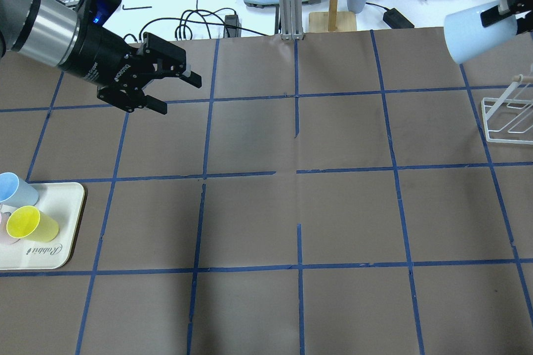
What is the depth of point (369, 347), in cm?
70.9
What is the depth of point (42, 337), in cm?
75.1
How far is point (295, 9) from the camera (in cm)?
96.1
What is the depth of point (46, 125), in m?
0.991
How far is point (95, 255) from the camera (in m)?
0.825
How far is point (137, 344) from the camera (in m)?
0.738
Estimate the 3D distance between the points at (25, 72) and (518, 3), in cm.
130.4
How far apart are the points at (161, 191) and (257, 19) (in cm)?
72.0
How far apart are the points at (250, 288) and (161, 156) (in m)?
0.426
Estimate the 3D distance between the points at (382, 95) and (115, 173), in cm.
75.1
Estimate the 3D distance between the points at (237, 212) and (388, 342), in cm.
44.1
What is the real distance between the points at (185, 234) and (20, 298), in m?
0.397
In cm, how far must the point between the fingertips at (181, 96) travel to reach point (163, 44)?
10.5
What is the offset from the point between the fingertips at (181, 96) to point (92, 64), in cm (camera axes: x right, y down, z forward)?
-7.1, -0.9, -12.9
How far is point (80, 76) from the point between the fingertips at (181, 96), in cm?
15.0
